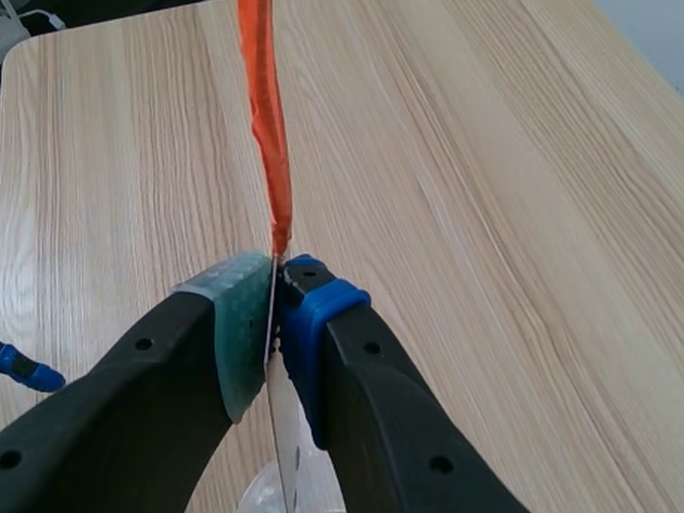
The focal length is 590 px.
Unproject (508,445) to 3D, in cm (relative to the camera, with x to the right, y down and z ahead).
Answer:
(10.5, 11.9, 36.7)

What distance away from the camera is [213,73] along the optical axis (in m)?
0.563

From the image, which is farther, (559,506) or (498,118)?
(498,118)

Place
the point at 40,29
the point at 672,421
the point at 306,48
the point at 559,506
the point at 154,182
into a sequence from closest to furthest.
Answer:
the point at 559,506, the point at 672,421, the point at 154,182, the point at 306,48, the point at 40,29

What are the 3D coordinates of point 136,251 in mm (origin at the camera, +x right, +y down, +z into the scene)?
(-161, -4, 453)

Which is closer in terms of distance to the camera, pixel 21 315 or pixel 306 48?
pixel 21 315

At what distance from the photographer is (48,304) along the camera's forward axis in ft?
1.402

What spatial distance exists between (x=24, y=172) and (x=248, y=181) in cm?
19.8

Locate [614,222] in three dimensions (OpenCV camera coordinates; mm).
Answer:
(214, -26, 459)

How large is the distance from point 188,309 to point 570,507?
32.9 cm

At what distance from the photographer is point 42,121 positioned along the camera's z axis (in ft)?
1.749

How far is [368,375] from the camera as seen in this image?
82 millimetres

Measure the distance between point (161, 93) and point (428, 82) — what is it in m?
0.252

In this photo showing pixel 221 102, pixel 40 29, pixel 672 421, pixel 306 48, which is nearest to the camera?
pixel 672 421

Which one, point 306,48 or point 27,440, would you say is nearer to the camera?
point 27,440

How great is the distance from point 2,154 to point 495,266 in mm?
436

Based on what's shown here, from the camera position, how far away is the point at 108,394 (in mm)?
74

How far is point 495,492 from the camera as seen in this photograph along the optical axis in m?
0.062

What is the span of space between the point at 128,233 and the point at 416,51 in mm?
324

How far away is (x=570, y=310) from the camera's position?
418 millimetres

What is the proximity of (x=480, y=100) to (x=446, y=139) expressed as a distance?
6.0cm

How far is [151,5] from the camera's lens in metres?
1.052

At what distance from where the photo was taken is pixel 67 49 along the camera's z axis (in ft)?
1.929
